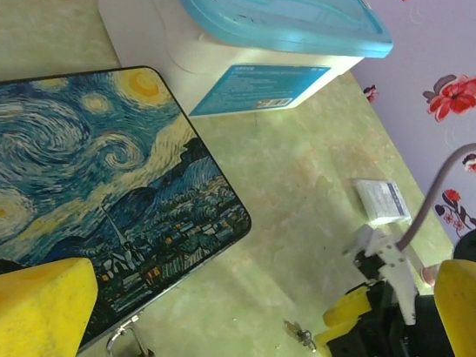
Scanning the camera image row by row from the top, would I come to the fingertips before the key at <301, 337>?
Yes.
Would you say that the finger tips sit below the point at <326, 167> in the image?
Yes.
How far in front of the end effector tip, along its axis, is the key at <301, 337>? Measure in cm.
Still 14.9 cm.
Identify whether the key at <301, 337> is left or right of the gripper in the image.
I'd say right.
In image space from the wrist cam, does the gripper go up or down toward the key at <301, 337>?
Down.
